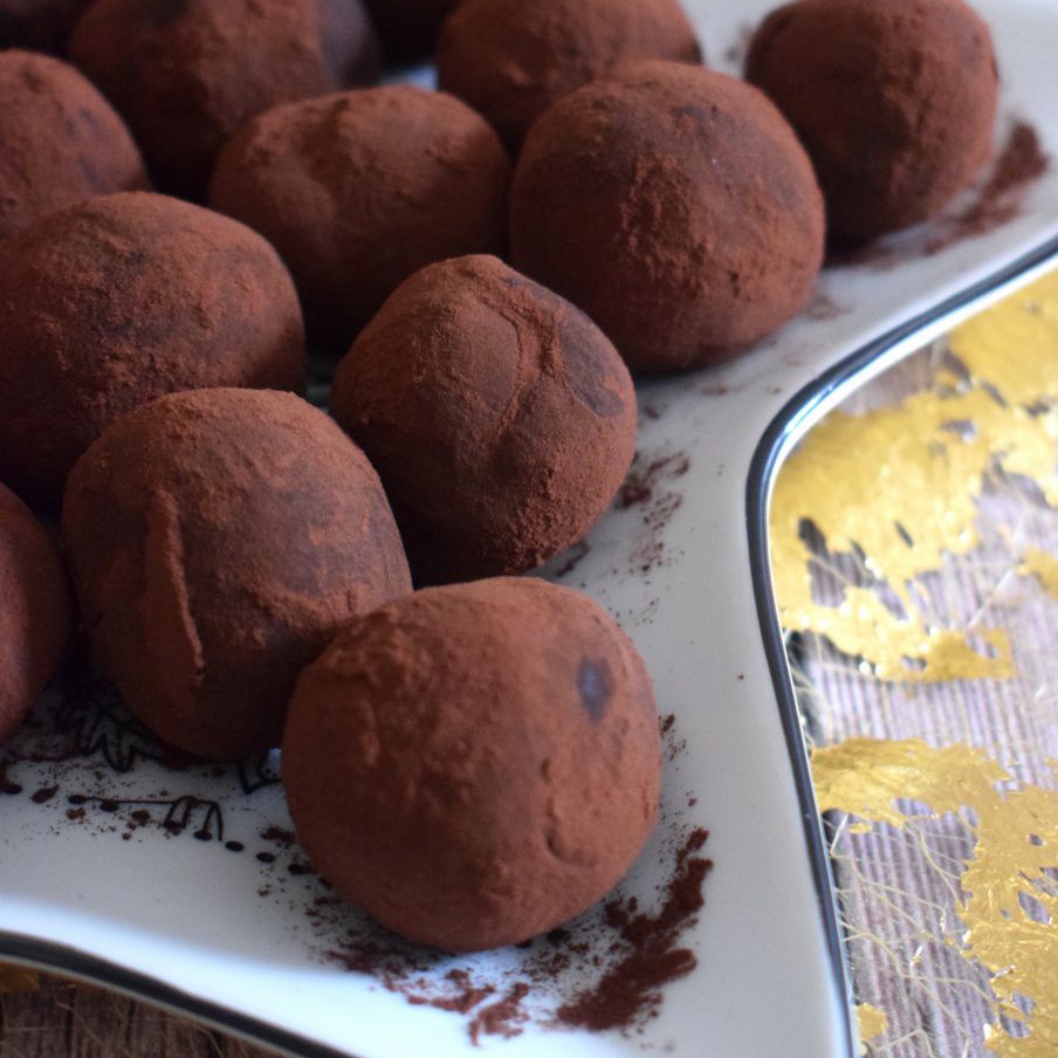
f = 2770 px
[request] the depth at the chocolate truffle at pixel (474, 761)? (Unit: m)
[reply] Depth: 0.206 meters.
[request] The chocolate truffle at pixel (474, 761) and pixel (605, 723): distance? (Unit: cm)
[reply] roughly 1.2 centimeters
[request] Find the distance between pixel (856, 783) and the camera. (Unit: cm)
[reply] Its depth is about 24.3 centimeters.
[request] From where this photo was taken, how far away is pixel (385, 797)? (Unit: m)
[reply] Depth: 0.206 meters.
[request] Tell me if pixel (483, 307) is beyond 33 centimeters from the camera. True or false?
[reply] false
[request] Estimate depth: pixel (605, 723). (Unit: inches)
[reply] I'd say 8.4 inches.
